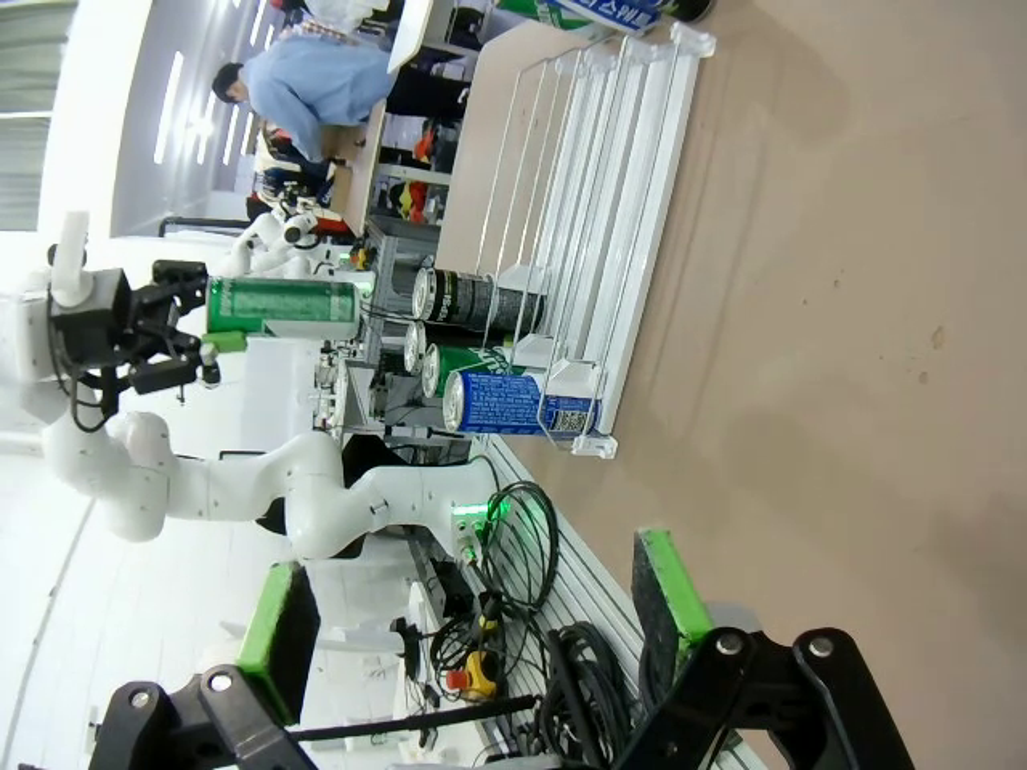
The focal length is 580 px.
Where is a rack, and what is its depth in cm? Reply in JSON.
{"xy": [594, 161], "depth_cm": 56.8}
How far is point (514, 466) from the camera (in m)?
1.067
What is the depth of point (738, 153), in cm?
38.3
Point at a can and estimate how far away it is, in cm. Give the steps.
Location: (483, 401)
Edges: (443, 399), (598, 409)
Span in pixels = √((598 - 443)² + (409 - 399)²) = 155 px
Real span ≈ 13.9 cm
Depth = focal length × real span / span in pixels = 580 × 13.9 / 155 = 52.0 cm
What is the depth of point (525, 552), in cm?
98.8
